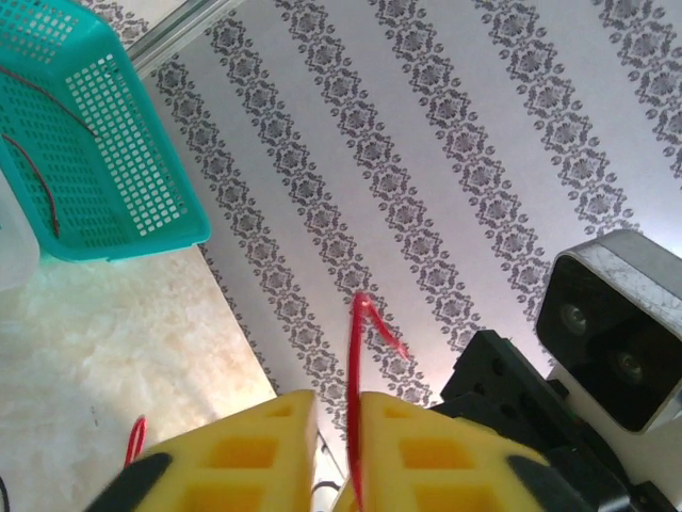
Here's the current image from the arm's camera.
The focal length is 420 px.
Query: Need depth of the spot at pixel <510, 127> from the camera. Answer in centimetres.
Result: 64.2
Query: Which of the spot at pixel <367, 425> and the spot at pixel <229, 212> is at the front, depth-wise?
Result: spot at pixel <367, 425>
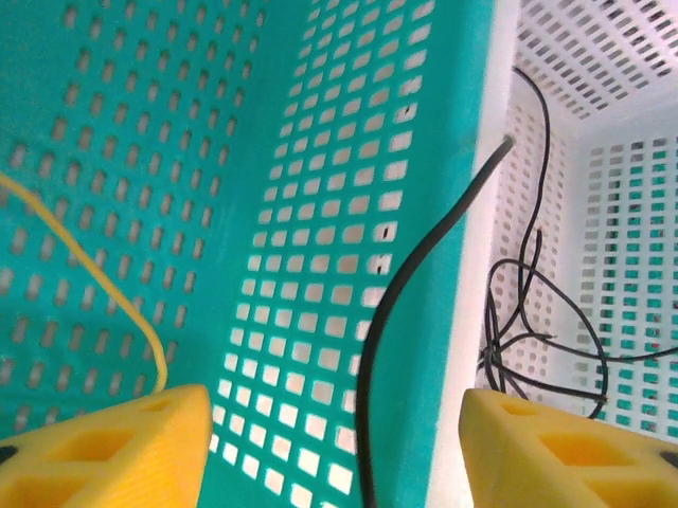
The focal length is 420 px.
Query: Need depth of the spot at pixel <42, 231> from the camera. Answer in centimetres.
Result: 15.2
Query: Which of the spot at pixel <483, 53> and the spot at pixel <214, 210> is at the front, depth-wise?
Result: spot at pixel <483, 53>
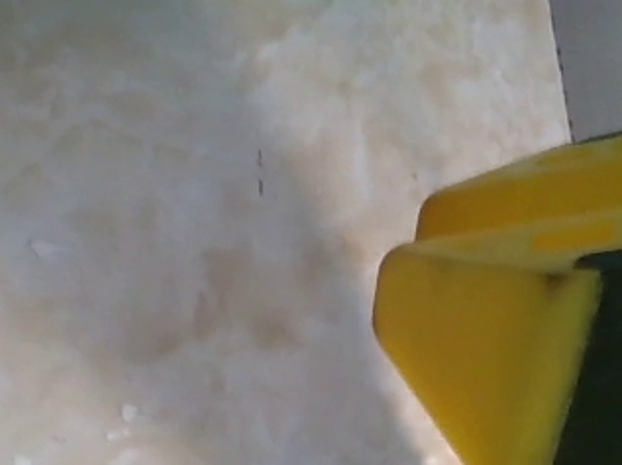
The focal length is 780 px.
Query: Need depth of the spot at pixel <63, 169> from the camera. Answer in centimetres.
Result: 28.5
Query: Which of the spot at pixel <489, 405> and the spot at pixel <299, 356> is at the front, depth-wise?
Result: spot at pixel <489, 405>
